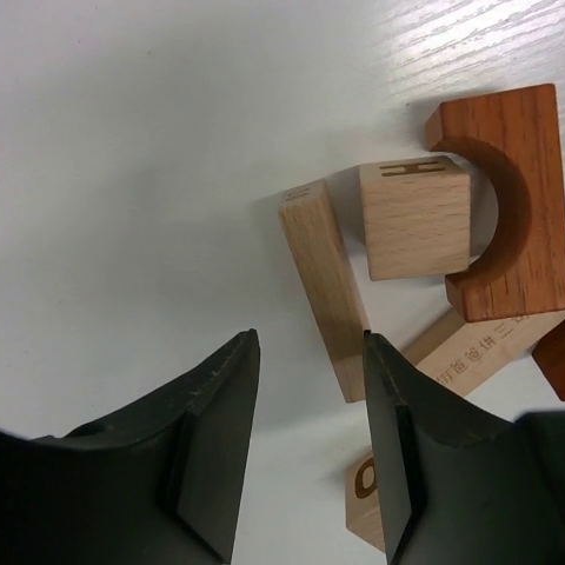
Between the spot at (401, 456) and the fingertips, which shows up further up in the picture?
The fingertips are further up in the picture.

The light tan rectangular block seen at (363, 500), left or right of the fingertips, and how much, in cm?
That's 2.1cm to the right.

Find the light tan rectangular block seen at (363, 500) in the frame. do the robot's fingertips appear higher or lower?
The robot's fingertips are higher in the frame.

